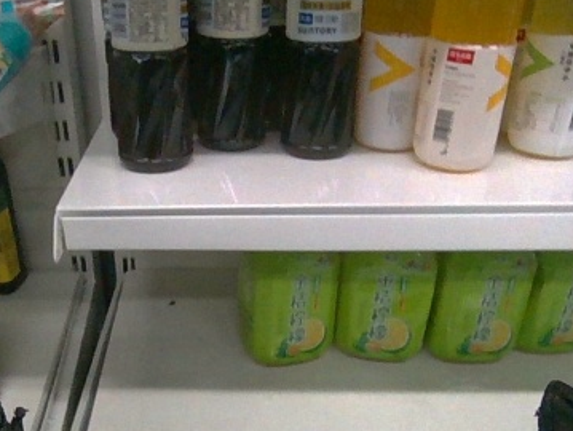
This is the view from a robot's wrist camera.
What's the 3D distance pixel (551,328) to the shelf located at (329,423)?

28.5 cm.

what is distance of the shelf located at (329,423) to the camera

65.6 cm.

depth from camera for pixel (569,120)

57.9 cm.

How distant is pixel (431,382) from pixel (225,56)?

41.7 cm.

Depth check: which is nearer the camera, pixel (225,56) or pixel (551,328)?

Pixel (225,56).

Say the depth of pixel (126,422).

64.2 cm.

is pixel (431,382) behind pixel (481,149) depth-wise

Yep.

